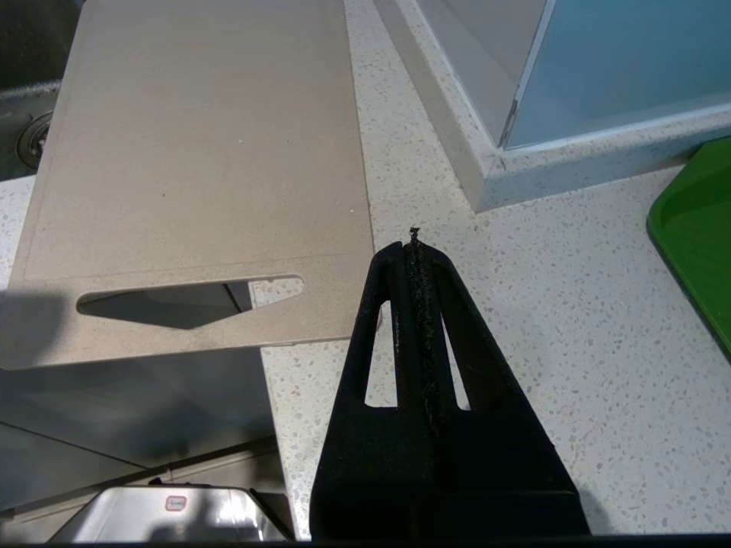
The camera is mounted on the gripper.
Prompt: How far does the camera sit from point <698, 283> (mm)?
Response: about 324 mm

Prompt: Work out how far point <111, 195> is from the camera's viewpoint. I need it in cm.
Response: about 36.1 cm

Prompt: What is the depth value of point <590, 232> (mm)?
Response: about 344 mm

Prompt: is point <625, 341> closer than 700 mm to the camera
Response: yes

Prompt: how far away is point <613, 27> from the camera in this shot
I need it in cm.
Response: about 25.9 cm

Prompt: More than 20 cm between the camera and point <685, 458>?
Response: yes

